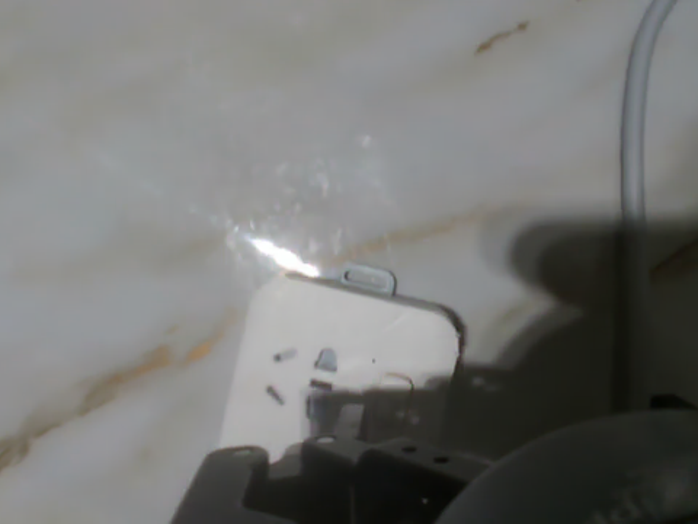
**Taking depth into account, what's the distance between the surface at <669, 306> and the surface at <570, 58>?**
About 0.101 m

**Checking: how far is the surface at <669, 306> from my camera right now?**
About 0.243 m

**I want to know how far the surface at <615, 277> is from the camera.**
About 0.245 m

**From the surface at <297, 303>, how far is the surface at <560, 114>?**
About 0.122 m

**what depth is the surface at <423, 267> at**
About 0.250 m

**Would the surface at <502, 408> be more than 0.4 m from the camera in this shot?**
No

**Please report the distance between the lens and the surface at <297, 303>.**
About 0.224 m

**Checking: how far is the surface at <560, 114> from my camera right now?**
About 0.246 m

